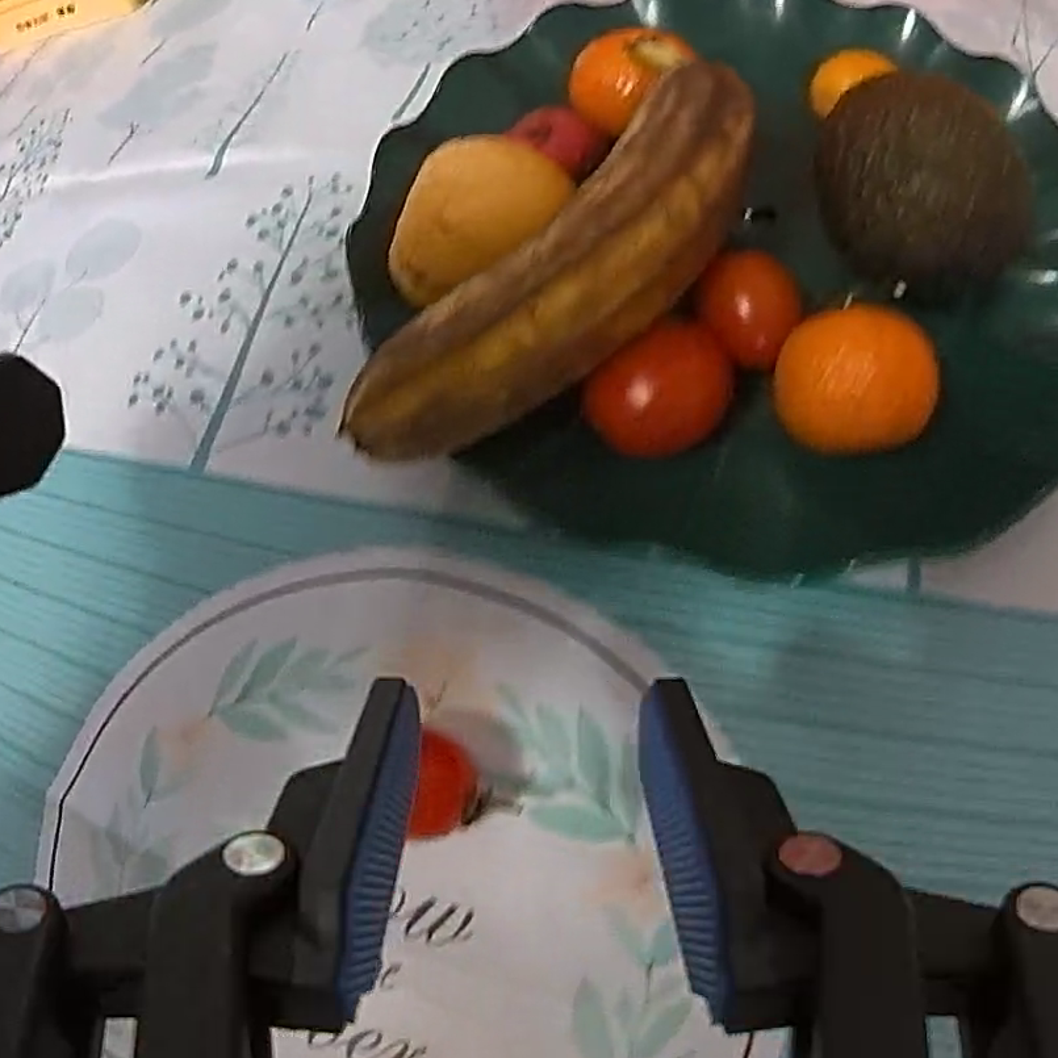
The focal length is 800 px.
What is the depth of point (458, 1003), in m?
0.157
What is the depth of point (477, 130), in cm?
25.7
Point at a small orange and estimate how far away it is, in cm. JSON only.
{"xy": [856, 379], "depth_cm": 16.6}
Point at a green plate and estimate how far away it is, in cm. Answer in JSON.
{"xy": [1038, 362], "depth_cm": 18.2}
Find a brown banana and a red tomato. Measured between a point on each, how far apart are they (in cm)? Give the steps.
Brown banana: at (527, 325), depth ≈ 16.7 cm
Red tomato: at (659, 397), depth ≈ 18.5 cm
Difference across the image ≈ 3.3 cm
Depth difference = 18.5 - 16.7 = 1.8 cm
Distance = sqrt(difference across the image^2 + depth difference^2) = sqrt(3.3^2 + 1.8^2) = 3.8 cm
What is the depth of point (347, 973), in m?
0.068
